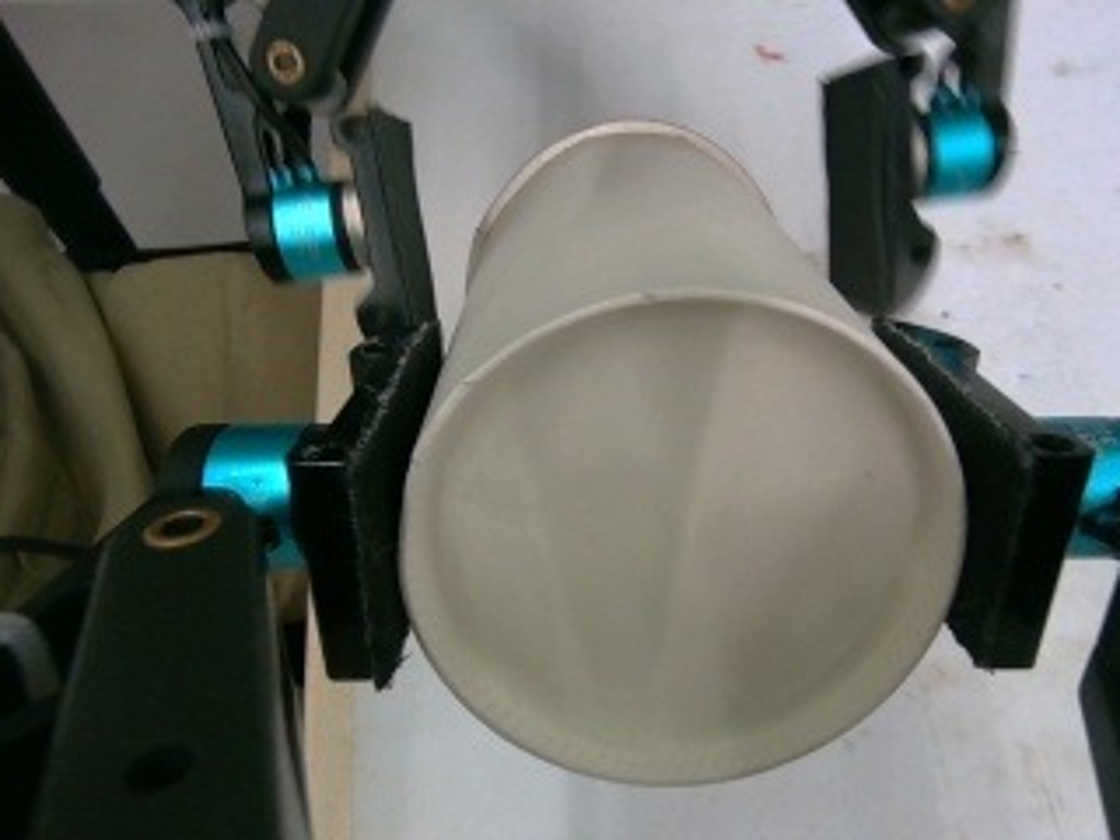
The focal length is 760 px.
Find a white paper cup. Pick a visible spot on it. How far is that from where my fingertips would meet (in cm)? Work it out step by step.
Where the fingertips would meet: at (654, 463), depth ≈ 11.2 cm
White paper cup: at (684, 498), depth ≈ 7.3 cm
Ahead = object depth - fingertip depth = 7.3 - 11.2 = -3.9 cm
Right of the fingertips ≈ 0.0 cm
Down from the fingertips ≈ 0.1 cm
Distance = √(ahead² + right² + down²) = √((-3.9)² + 0.0² + 0.1²) = 3.9 cm
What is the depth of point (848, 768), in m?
0.182
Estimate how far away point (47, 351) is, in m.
0.310
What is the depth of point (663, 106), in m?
0.269
